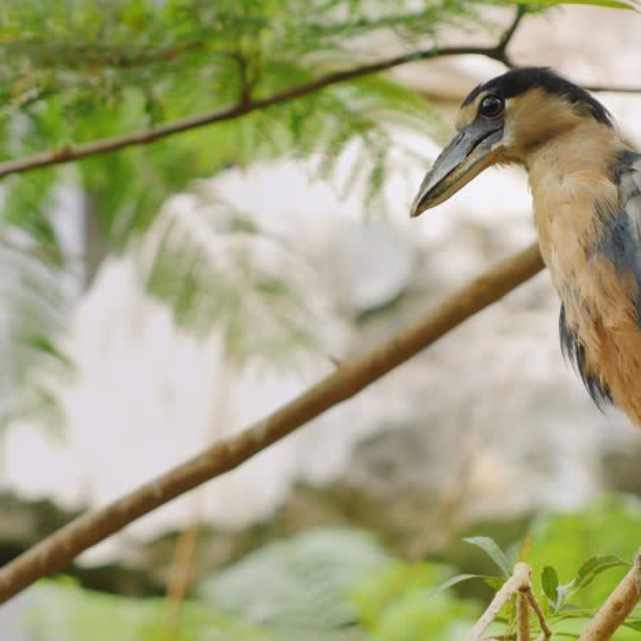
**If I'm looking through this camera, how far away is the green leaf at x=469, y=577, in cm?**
91.1 centimetres

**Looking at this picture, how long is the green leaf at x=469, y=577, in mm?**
45 millimetres

